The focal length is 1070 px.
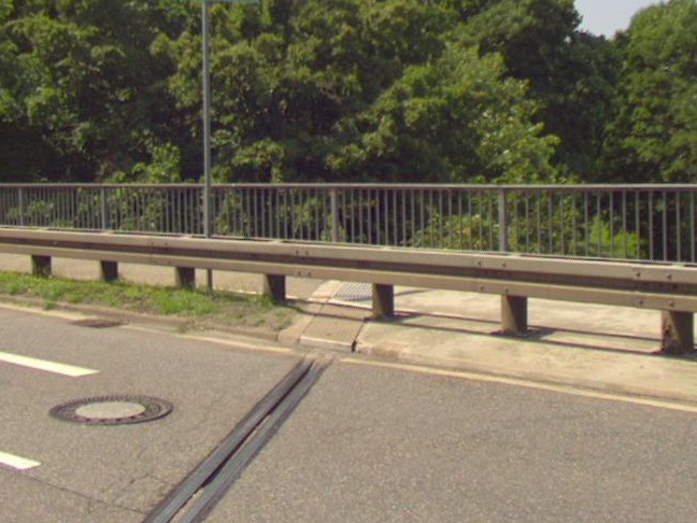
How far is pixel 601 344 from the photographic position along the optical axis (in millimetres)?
8354

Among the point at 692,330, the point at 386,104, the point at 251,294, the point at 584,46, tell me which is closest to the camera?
the point at 692,330

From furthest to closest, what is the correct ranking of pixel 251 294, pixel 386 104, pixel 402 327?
1. pixel 386 104
2. pixel 251 294
3. pixel 402 327

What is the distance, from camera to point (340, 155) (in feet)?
59.4

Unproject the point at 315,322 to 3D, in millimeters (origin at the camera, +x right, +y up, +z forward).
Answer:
(-311, -530, 9833)

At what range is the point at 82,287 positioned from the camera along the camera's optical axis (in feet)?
39.6

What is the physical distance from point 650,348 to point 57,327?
5.53m

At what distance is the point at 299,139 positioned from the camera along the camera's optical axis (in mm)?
19023

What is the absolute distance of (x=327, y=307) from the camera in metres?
10.5

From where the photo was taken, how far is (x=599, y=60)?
5167 cm

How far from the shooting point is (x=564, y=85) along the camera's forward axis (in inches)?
2012

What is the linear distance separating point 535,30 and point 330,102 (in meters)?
31.5

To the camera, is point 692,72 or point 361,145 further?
point 692,72

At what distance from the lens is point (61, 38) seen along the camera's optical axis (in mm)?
19368

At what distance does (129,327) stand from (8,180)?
11505 millimetres

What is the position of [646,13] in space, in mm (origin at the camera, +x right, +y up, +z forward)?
(18922, 15435, 69823)

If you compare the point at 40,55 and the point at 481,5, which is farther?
the point at 481,5

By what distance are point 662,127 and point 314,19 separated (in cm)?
5110

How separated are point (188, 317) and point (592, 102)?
4363cm

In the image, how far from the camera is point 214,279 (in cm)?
1262

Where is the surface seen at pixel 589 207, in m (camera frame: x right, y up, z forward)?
(2.42, 0.56, 11.19)

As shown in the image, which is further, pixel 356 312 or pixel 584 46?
pixel 584 46

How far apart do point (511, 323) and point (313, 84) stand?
32.1 feet
